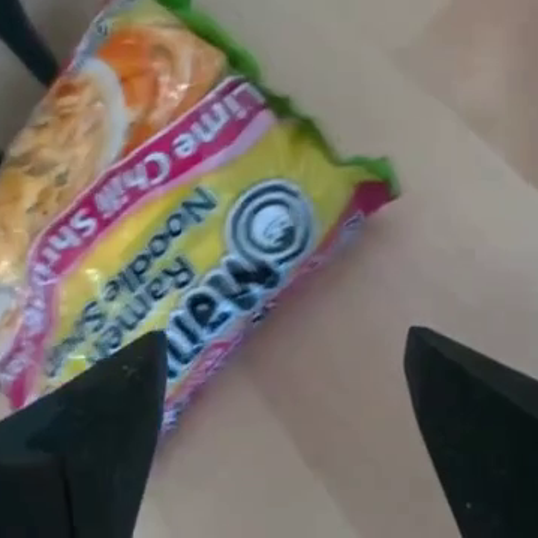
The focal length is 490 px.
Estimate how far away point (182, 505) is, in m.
0.150
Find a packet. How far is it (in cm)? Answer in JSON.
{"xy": [176, 198], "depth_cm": 12.5}
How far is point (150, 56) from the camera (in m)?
0.139
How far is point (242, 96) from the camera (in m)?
0.124
